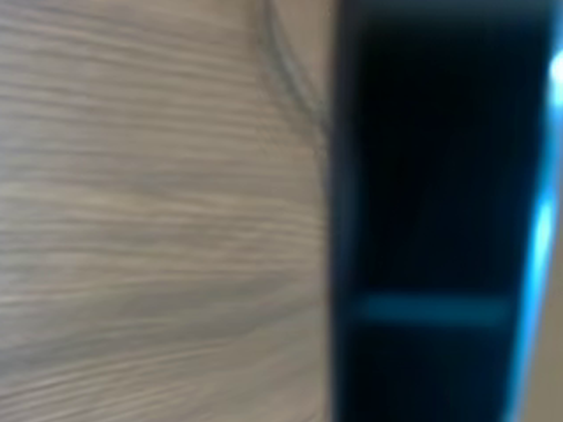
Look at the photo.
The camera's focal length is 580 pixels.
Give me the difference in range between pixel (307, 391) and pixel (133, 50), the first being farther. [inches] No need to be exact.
3
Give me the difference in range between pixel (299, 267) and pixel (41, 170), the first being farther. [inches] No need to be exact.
6
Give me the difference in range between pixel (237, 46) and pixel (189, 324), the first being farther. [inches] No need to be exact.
3
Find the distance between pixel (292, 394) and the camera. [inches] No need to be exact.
16
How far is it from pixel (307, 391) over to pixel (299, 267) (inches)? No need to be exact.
4
